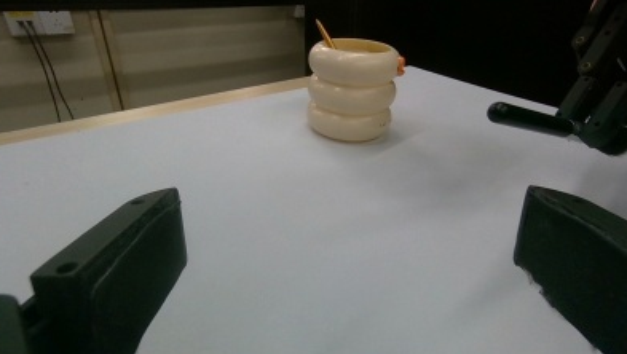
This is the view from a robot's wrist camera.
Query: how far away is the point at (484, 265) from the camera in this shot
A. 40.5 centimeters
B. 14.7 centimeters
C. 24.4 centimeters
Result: C
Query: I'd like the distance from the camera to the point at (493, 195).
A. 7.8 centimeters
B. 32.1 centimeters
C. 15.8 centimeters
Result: B
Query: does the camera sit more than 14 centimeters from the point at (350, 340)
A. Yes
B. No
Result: A
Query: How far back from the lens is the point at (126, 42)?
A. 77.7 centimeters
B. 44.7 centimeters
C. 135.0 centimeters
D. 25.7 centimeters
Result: C
